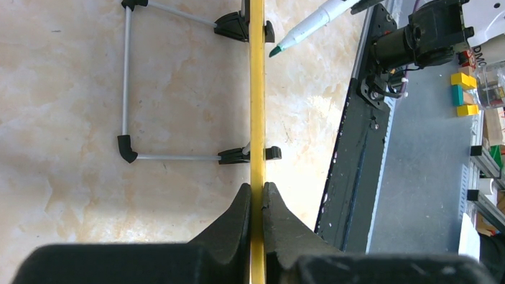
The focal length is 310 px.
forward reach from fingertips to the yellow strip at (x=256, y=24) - 2.2in
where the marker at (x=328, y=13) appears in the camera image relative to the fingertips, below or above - Above
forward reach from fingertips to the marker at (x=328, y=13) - 2.9in
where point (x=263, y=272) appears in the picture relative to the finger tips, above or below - Below
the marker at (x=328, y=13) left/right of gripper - Right
